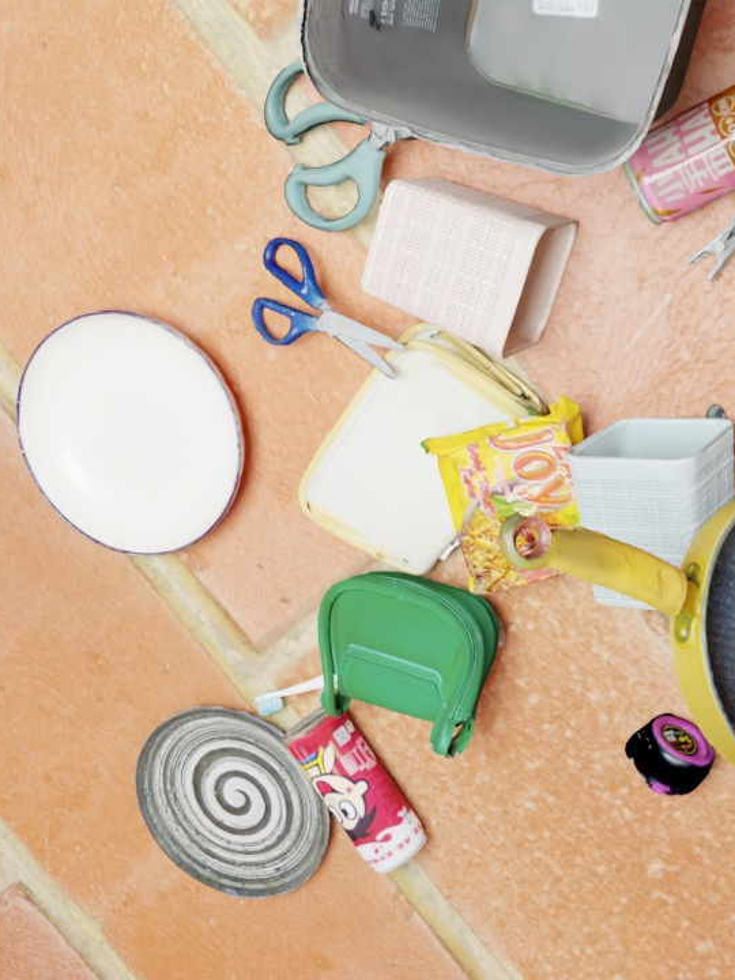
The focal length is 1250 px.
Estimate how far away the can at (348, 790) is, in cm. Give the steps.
Opposite edges: (306, 716), (406, 861)
True size across the view ≈ 14.0 cm
Size in pixels = √((406 − 306)² + (861 − 716)²) = 176 px
Depth = focal length × true size / size in pixels = 1250 × 14.0 / 176 = 99.4 cm
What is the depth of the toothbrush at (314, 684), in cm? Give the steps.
Opposite edges: (256, 708), (506, 631)
True size across the view ≈ 20.4 cm
Size in pixels = √((506 − 256)² + (708 − 631)²) = 262 px
Depth = focal length × true size / size in pixels = 1250 × 20.4 / 262 = 97.3 cm
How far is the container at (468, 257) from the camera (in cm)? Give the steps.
Opposite edges: (372, 235), (557, 293)
True size across the view ≈ 12.9 cm
Size in pixels = √((557 − 372)² + (293 − 235)²) = 194 px
Depth = focal length × true size / size in pixels = 1250 × 12.9 / 194 = 83.1 cm
